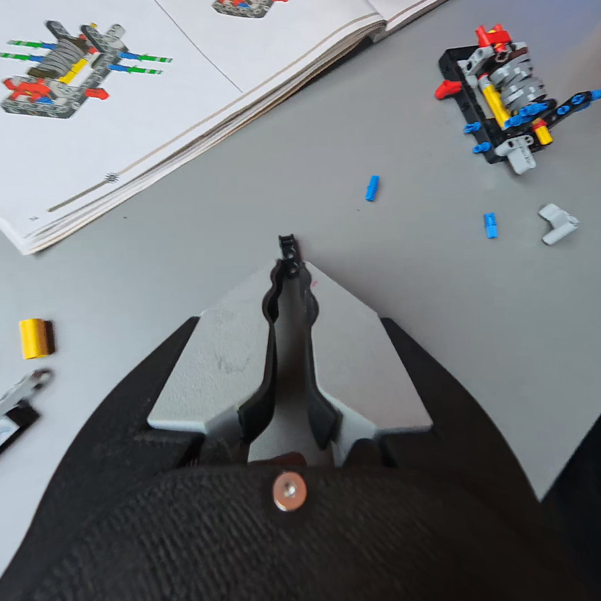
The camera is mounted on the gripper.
point (20, 301) depth from viewpoint ... 0.124 m.
estimated depth of point (60, 193) ... 0.133 m.
estimated 3D distance, point (303, 157) to point (44, 428) ... 0.184 m.
point (195, 245) range from camera ... 0.146 m.
sensor-to-point (44, 428) distance ... 0.118 m.
